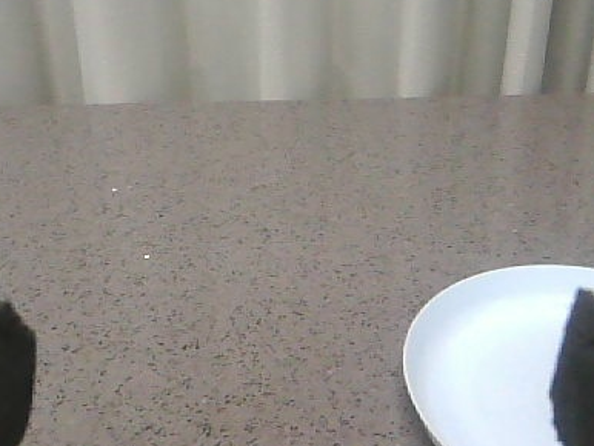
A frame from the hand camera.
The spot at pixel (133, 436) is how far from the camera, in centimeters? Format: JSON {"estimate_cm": 36.1}
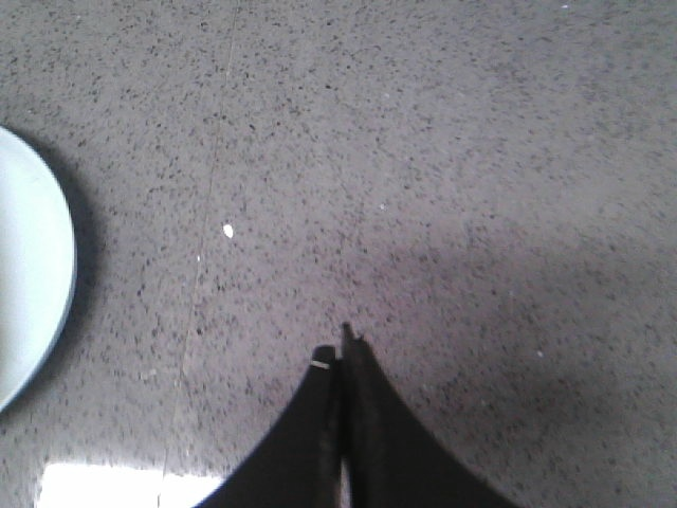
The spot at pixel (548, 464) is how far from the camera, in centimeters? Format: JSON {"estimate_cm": 24.5}
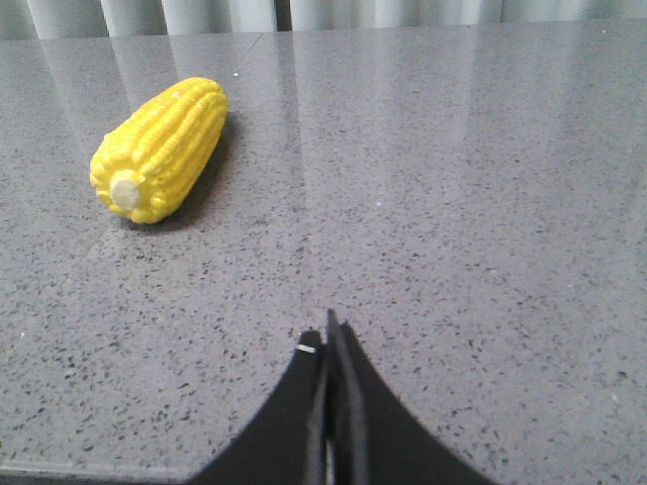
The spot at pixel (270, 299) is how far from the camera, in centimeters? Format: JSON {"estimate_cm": 21.7}
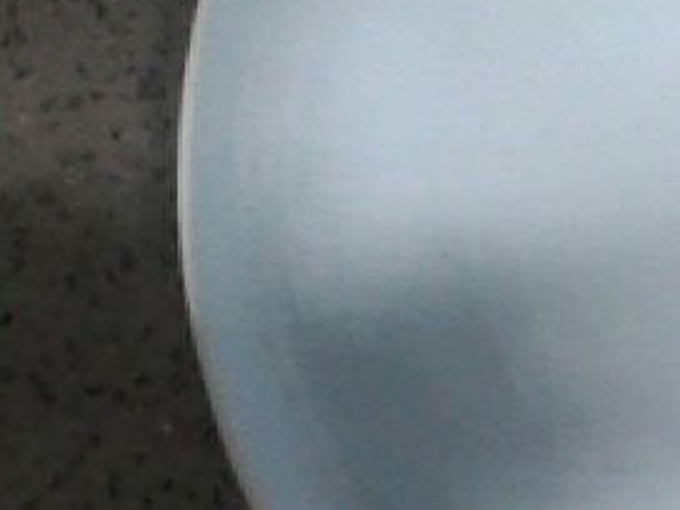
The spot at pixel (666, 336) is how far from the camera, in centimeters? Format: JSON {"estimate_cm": 17.7}
